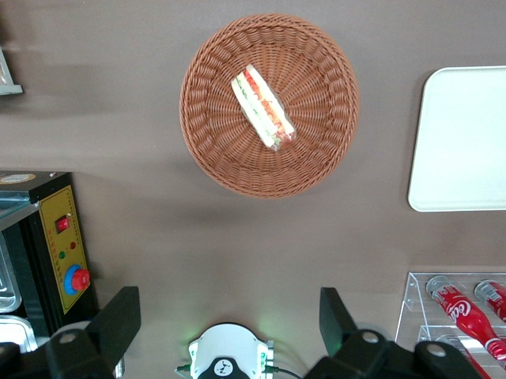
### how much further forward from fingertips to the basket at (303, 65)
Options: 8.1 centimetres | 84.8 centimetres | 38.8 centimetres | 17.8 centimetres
38.8 centimetres

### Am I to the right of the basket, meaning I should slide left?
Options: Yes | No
No

